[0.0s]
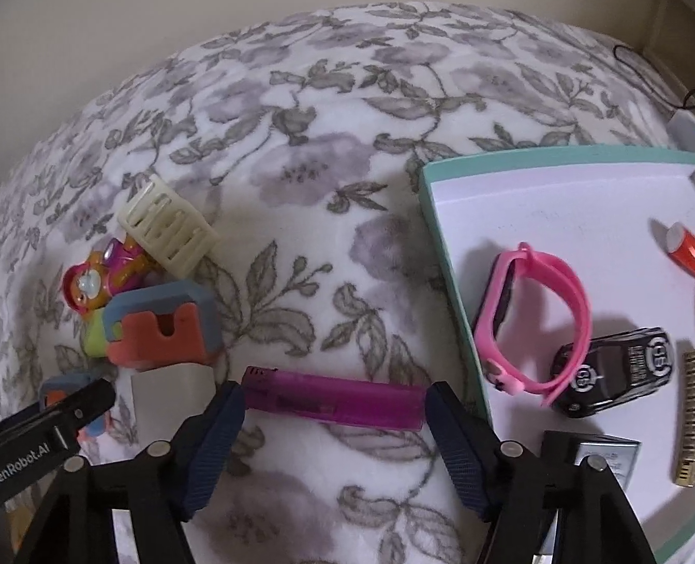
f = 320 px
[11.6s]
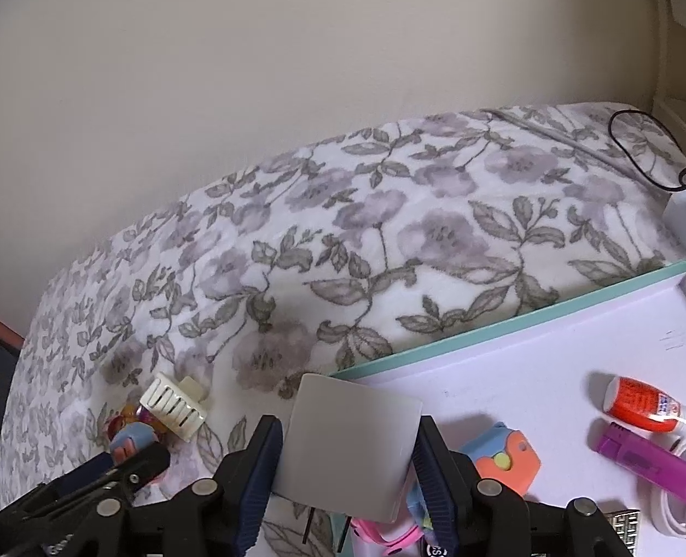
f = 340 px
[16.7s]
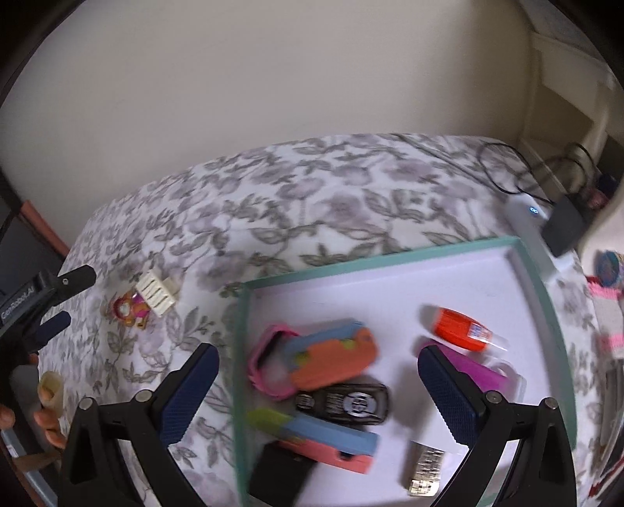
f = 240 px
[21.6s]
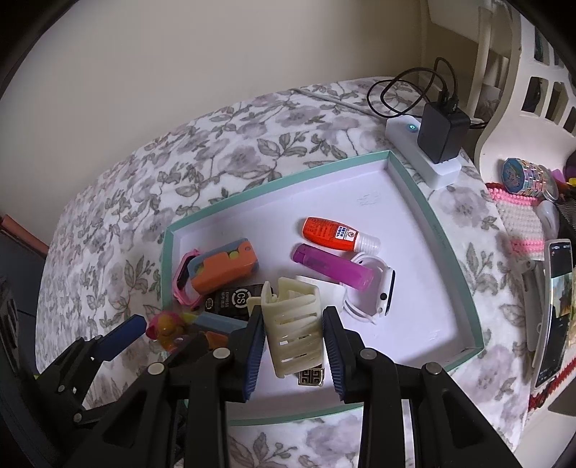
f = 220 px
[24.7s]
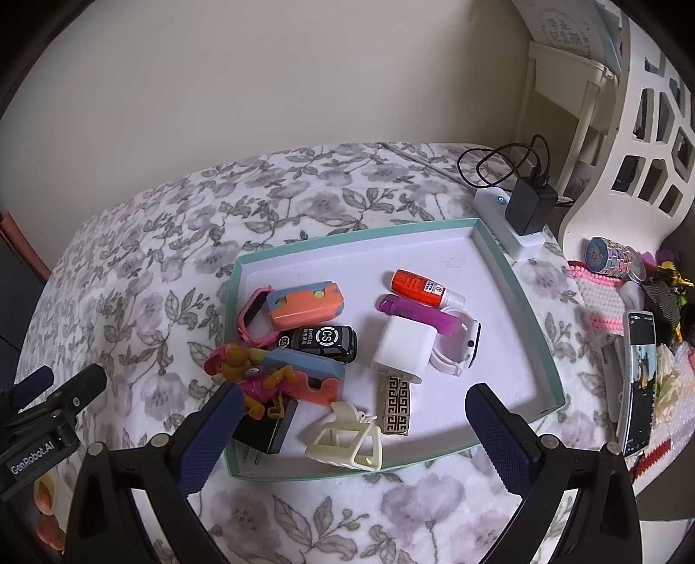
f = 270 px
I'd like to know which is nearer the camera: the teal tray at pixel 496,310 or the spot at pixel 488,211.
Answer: The teal tray at pixel 496,310
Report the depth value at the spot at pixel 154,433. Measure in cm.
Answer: About 21.0 centimetres
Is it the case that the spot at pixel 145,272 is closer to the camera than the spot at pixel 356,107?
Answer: Yes
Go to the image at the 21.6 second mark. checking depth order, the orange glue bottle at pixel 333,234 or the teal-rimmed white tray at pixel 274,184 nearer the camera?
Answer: The orange glue bottle
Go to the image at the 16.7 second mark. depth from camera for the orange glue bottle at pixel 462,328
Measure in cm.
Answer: About 16.6 centimetres
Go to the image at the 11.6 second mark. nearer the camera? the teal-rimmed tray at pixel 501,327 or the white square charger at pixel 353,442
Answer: The white square charger
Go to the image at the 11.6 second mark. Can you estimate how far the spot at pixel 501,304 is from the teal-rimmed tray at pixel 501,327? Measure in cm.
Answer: About 4.1 centimetres
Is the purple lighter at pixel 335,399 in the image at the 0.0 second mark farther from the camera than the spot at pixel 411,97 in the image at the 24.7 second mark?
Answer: No
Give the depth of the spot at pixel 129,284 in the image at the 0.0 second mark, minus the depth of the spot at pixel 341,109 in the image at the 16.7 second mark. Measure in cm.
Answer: -22.1 centimetres
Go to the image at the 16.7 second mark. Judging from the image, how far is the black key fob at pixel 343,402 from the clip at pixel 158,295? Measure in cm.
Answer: About 23.1 centimetres
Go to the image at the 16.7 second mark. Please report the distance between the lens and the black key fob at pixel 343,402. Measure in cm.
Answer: About 15.1 centimetres
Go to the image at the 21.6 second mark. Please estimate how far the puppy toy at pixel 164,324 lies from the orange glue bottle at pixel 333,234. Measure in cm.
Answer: About 17.8 centimetres
